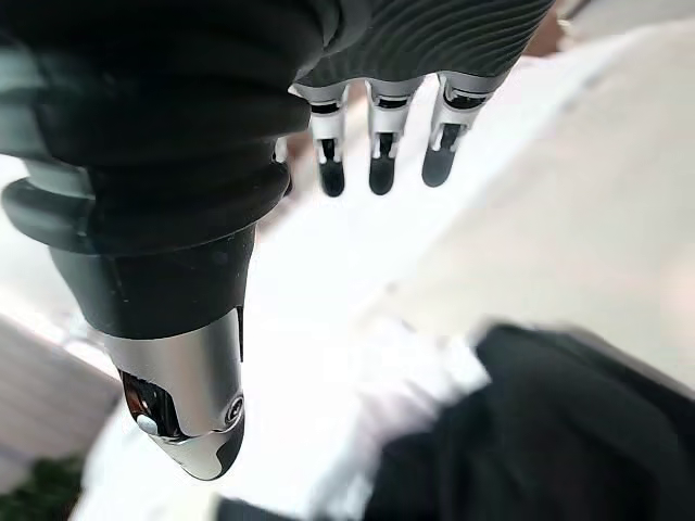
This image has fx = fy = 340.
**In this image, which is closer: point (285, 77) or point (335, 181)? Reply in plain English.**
It's point (285, 77).

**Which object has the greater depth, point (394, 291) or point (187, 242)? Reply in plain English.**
Point (394, 291) is the more distant one.

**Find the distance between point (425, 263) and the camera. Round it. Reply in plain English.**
Depth: 18 inches.

